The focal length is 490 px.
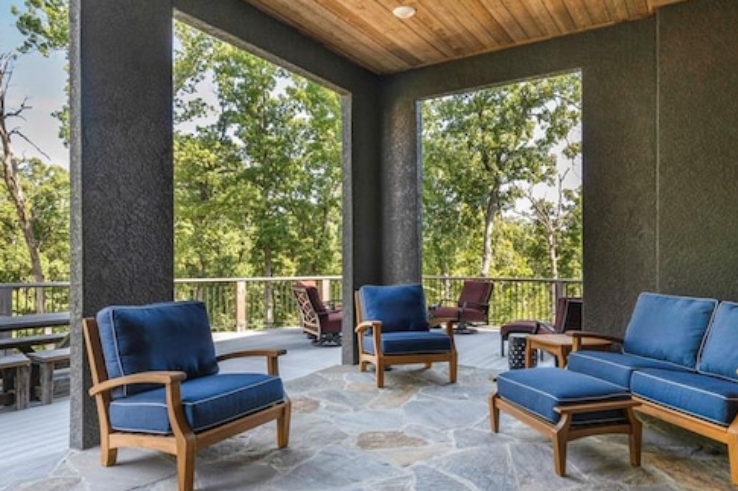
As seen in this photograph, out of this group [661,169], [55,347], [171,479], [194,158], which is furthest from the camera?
[194,158]

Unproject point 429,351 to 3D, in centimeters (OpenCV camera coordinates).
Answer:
(55, 96, 435)

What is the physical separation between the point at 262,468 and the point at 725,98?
4.14m

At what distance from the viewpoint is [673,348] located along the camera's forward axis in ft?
10.7

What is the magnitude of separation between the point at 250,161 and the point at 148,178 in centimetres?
832

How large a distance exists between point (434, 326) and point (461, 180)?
23.6 ft

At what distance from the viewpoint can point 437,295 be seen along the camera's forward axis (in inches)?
364

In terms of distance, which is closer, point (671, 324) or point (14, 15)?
point (671, 324)

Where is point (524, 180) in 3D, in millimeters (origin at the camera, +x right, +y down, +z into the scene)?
(3524, -1475, 11076)

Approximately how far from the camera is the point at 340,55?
16.5 feet

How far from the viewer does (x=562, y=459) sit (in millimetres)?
2473

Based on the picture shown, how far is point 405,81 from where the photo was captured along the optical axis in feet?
18.0

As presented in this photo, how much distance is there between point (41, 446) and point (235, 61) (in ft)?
32.3

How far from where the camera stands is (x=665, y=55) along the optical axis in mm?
3937

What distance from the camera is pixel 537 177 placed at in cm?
1094

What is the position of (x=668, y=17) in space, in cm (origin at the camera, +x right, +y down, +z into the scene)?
(239, -181, 393)

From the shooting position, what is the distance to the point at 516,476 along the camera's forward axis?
2.50 m

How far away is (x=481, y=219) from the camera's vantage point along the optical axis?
1152 centimetres

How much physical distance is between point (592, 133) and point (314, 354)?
12.7 feet

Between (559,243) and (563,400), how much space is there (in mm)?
9262

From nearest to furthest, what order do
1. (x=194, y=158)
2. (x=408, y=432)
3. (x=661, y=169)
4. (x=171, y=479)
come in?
(x=171, y=479), (x=408, y=432), (x=661, y=169), (x=194, y=158)

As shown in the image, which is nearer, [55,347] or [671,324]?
[671,324]

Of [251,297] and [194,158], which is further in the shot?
[194,158]
